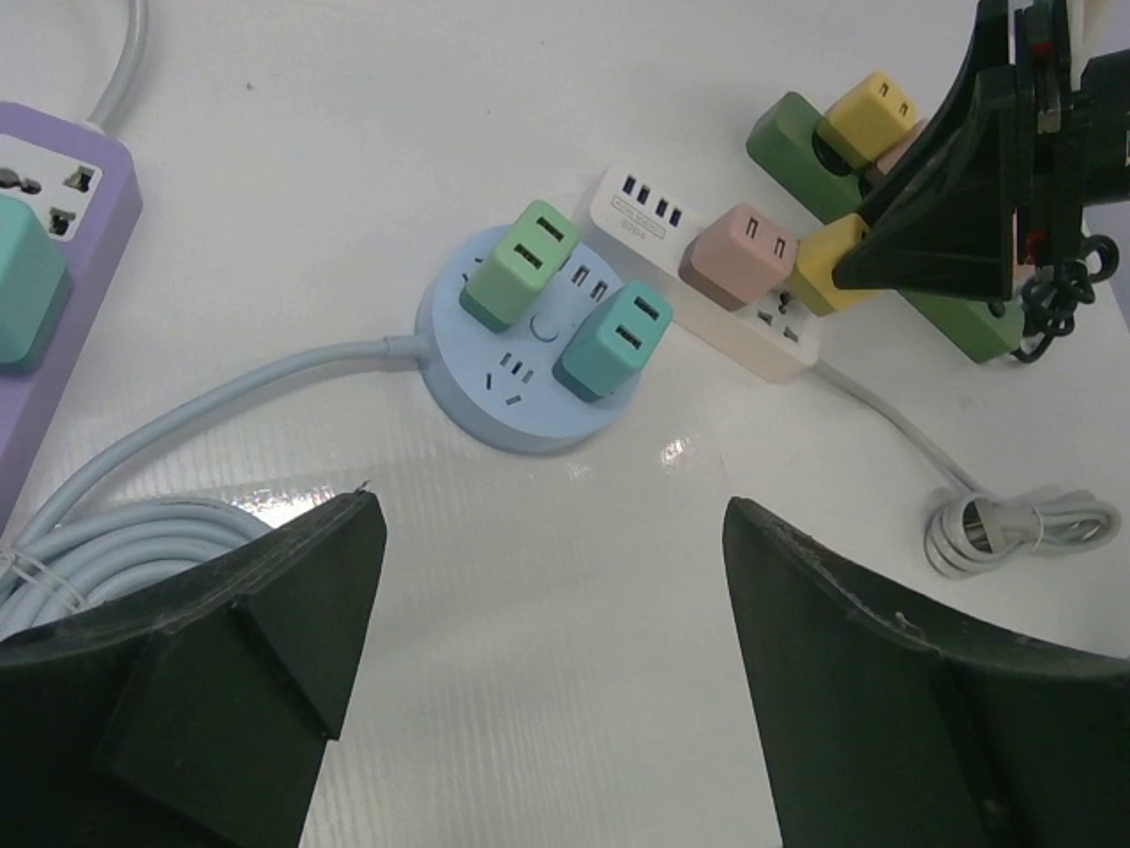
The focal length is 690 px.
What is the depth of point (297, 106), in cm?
32.8
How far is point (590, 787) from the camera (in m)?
0.303
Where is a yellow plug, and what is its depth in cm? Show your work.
Pixel: (873, 115)
Opposite edges: (844, 97), (893, 145)
Size in the image = √((893 - 844)² + (145 - 97)²) = 69 px
Real size ≈ 4.3 cm
Depth = focal length × real size / size in the image = 690 × 4.3 / 69 = 43.0 cm
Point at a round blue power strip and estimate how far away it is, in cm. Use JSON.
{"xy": [488, 378], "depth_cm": 30.4}
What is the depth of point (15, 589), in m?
0.216
